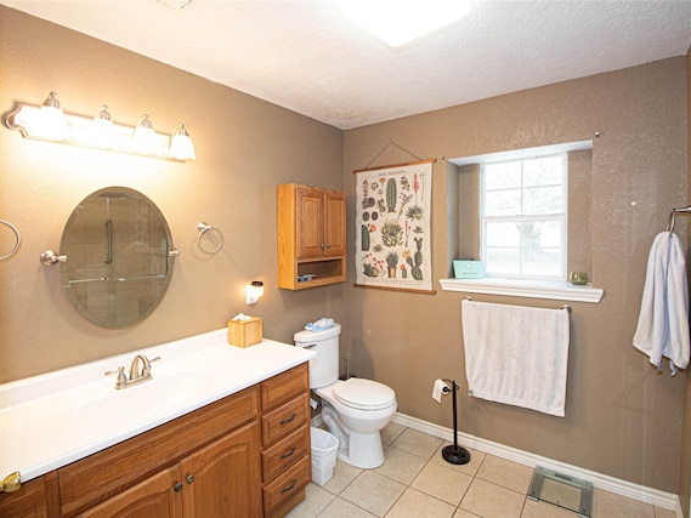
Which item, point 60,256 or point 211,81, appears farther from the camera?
point 211,81

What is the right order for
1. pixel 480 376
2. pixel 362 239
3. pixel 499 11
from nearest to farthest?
pixel 499 11
pixel 480 376
pixel 362 239

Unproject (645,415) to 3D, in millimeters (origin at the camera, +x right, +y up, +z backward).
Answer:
(1692, -883, -2040)

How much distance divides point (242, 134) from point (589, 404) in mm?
2728

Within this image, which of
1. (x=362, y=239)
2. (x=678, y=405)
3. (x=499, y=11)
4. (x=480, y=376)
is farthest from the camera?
(x=362, y=239)

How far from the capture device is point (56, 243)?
1619mm

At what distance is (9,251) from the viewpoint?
4.88 ft

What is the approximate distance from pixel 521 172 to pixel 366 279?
1437mm

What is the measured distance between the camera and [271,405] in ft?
6.11

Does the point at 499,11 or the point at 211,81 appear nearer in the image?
the point at 499,11

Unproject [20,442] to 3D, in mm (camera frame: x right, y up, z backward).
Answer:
(-1071, -604, -1225)

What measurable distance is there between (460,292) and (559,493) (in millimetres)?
1309

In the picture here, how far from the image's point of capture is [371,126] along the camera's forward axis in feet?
9.96

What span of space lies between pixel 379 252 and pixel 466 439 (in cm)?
154

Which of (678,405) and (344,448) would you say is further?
(344,448)

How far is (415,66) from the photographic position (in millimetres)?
2016

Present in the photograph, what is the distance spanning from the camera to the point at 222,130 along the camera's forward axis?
224 cm

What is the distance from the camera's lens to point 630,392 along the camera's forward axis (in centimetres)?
208

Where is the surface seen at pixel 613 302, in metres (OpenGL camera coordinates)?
(1.56, -0.25, -2.10)

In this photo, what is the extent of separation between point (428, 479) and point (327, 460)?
2.13ft

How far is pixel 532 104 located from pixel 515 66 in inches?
15.5

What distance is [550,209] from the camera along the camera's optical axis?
2513 millimetres

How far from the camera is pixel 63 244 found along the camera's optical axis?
1.63m
